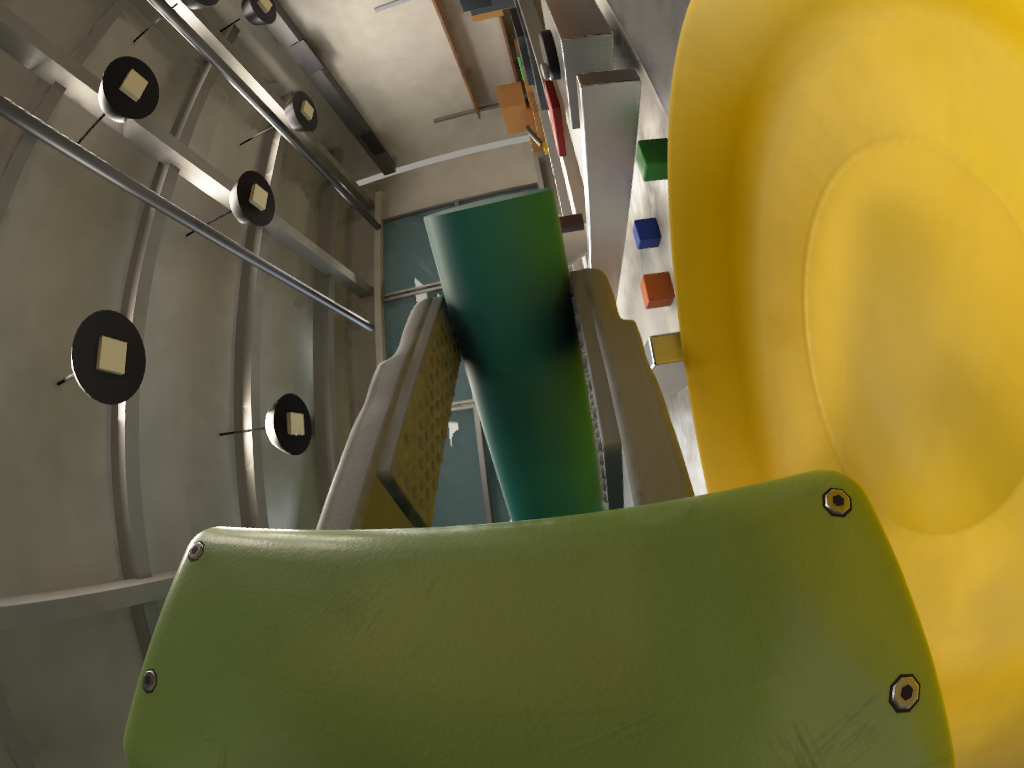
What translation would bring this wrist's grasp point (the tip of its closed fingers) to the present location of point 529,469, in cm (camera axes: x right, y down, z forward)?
(0.5, 6.0, -0.1)

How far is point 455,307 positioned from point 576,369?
0.043m

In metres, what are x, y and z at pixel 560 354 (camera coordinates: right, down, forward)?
(0.015, -0.009, 0.126)

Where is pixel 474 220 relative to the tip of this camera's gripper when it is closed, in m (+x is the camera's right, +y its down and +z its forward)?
(-0.010, -0.012, -0.039)

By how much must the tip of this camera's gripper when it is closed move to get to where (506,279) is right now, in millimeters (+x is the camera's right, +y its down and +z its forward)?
(-2, 3, -32)

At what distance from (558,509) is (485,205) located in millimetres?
106

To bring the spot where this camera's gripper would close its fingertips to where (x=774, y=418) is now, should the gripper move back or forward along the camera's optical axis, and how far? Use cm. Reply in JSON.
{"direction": "forward", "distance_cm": 2.5}

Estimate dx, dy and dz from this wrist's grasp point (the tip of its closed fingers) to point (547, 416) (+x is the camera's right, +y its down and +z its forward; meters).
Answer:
(0.011, 0.041, -0.011)

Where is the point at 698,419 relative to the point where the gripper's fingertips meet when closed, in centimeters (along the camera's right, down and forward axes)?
(9.2, 4.8, 5.3)

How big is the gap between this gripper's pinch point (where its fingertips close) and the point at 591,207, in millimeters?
307

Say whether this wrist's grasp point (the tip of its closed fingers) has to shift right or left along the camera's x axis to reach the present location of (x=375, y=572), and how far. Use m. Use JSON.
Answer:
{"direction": "left", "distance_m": 0.017}

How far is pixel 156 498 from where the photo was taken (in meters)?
2.284

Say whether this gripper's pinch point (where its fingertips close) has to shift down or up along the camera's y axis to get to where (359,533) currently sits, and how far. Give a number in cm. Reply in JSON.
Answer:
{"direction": "down", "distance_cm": 5.1}

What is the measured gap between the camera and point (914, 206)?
0.068 metres

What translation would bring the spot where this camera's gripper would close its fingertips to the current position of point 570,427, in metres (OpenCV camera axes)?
(0.019, 0.045, -0.006)

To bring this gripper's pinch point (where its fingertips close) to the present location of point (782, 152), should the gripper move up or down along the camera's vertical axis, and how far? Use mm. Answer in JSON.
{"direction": "up", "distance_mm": 54}

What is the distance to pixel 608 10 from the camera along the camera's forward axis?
1.016 ft

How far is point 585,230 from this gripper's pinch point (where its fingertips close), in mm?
563

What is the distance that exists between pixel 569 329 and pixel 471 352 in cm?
3.1

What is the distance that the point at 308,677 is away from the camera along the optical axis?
0.037 metres
